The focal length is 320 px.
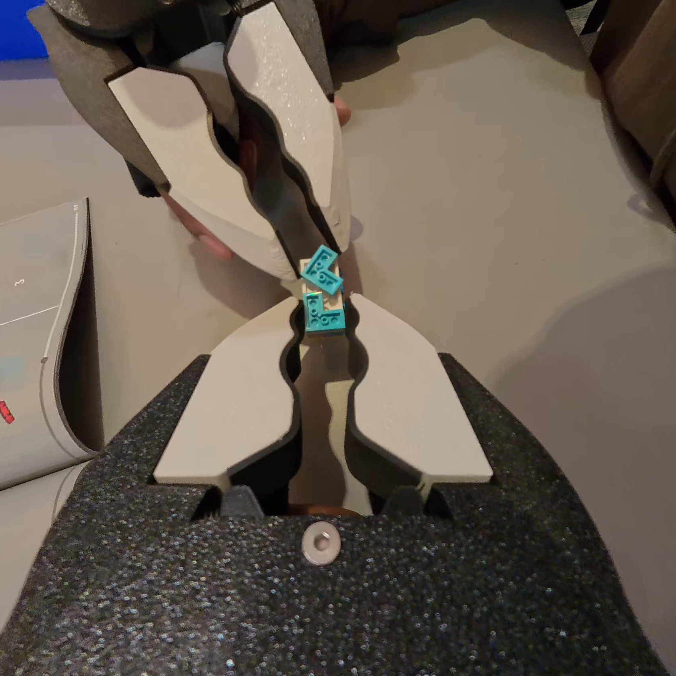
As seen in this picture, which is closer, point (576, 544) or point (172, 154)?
point (576, 544)

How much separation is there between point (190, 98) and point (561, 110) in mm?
246

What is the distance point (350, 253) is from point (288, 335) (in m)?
0.11

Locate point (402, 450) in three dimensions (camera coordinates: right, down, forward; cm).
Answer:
(1.3, 2.4, 7.0)

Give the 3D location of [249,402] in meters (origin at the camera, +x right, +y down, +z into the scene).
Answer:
(-0.022, 0.016, 0.079)

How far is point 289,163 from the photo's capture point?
0.12m

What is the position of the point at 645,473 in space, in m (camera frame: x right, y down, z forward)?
(0.137, 0.060, 0.153)

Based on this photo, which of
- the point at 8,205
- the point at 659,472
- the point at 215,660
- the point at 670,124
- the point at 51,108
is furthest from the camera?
the point at 51,108

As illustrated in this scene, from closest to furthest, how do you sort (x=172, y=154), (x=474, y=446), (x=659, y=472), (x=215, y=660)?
1. (x=215, y=660)
2. (x=474, y=446)
3. (x=172, y=154)
4. (x=659, y=472)

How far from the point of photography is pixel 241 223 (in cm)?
11.7

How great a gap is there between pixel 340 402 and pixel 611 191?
0.21m

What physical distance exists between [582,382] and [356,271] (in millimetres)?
128

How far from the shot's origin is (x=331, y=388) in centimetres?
17.0

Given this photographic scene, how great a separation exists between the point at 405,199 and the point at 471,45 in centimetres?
15.9

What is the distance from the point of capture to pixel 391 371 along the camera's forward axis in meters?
0.09

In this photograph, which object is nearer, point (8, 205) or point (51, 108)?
point (8, 205)

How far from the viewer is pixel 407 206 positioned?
203 millimetres

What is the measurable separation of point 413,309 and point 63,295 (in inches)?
7.75

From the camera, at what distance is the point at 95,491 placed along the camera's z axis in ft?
0.20

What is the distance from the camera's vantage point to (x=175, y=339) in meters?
0.18

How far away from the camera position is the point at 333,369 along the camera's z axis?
0.17 meters

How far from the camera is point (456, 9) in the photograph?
10.30 inches

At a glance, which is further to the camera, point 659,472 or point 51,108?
point 51,108
